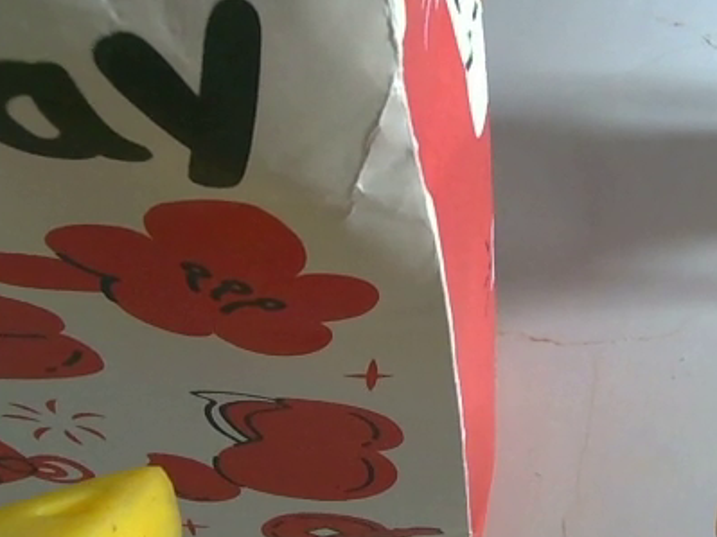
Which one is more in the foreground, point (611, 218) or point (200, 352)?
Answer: Of point (611, 218) and point (200, 352), the camera is closer to point (200, 352).
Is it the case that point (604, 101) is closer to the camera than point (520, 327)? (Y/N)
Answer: N
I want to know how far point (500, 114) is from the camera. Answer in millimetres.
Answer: The z-distance from the camera to point (500, 114) is 395 millimeters.
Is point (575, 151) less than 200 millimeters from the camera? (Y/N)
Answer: N
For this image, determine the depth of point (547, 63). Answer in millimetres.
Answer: Seen from the camera, point (547, 63) lies at a depth of 415 millimeters.
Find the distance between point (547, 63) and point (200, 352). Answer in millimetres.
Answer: The straight-line distance between point (547, 63) and point (200, 352) is 353 millimeters.
